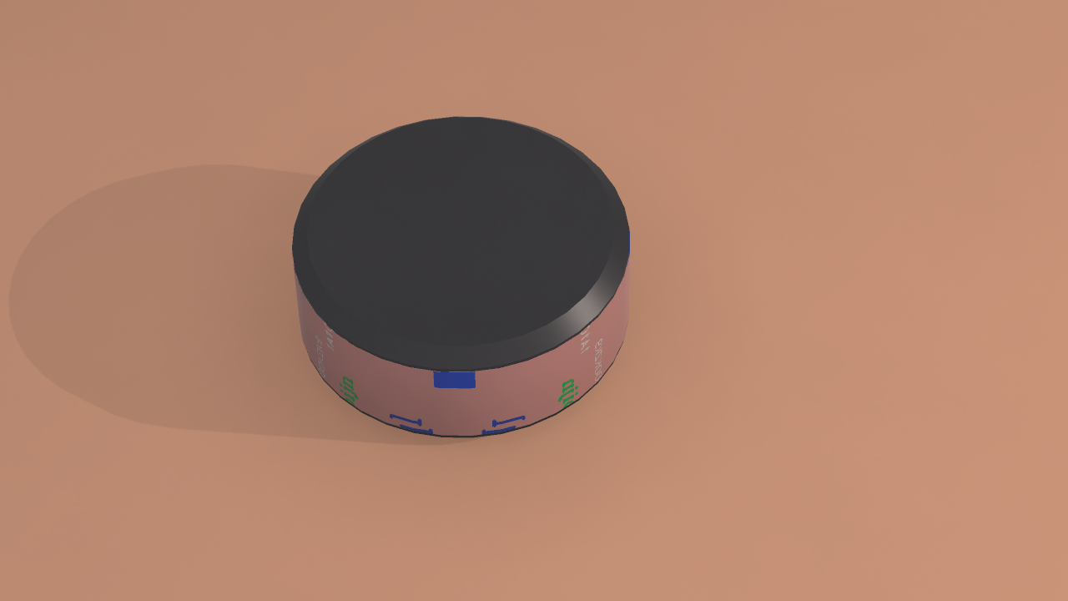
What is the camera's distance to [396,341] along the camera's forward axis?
755mm

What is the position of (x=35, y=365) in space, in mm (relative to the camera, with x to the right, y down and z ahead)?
(-128, 17, 796)

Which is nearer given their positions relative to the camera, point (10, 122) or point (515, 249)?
point (515, 249)

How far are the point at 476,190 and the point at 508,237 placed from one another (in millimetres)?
18

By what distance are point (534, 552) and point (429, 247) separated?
0.265 ft

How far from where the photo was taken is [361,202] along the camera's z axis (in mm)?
784

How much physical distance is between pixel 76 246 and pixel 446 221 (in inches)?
4.26

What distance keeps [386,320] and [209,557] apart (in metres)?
0.072

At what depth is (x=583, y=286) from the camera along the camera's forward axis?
765mm

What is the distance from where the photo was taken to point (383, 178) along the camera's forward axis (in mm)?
789

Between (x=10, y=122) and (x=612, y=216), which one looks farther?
(x=10, y=122)

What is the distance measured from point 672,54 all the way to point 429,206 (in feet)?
0.376

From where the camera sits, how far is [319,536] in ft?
2.494

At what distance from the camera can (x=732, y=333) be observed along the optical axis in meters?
0.800

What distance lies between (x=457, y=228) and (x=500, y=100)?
0.086 meters

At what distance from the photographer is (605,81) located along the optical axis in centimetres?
86.0

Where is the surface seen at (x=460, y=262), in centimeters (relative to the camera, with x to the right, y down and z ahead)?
(-1.8, -0.9, 77.1)

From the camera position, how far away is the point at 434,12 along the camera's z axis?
0.878 m

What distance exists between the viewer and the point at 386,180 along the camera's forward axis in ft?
2.588

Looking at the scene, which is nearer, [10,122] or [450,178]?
[450,178]

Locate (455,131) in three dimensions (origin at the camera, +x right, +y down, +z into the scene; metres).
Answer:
(-0.020, -0.043, 0.800)
